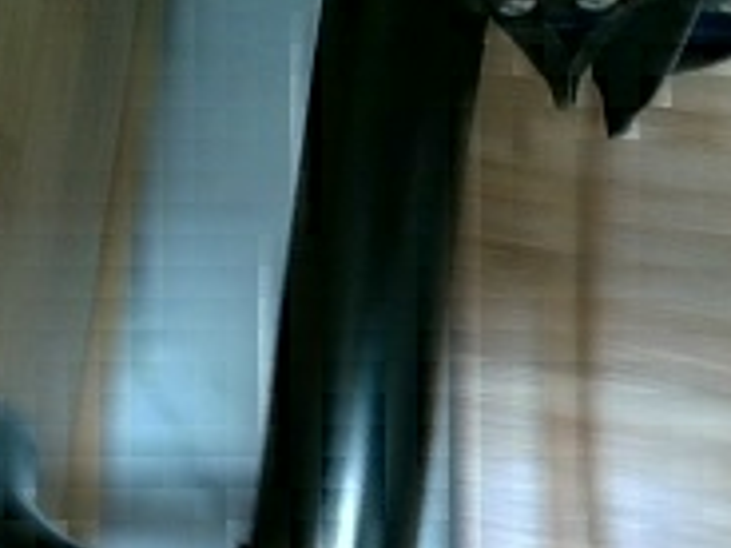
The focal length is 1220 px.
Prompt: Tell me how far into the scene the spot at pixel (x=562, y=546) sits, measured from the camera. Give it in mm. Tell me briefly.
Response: That's 243 mm.

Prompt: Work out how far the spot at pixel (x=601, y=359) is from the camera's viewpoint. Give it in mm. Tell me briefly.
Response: 245 mm.

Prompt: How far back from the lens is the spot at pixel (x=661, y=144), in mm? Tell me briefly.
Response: Looks like 249 mm.

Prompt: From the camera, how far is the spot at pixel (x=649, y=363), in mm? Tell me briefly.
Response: The spot at pixel (x=649, y=363) sits about 245 mm away.

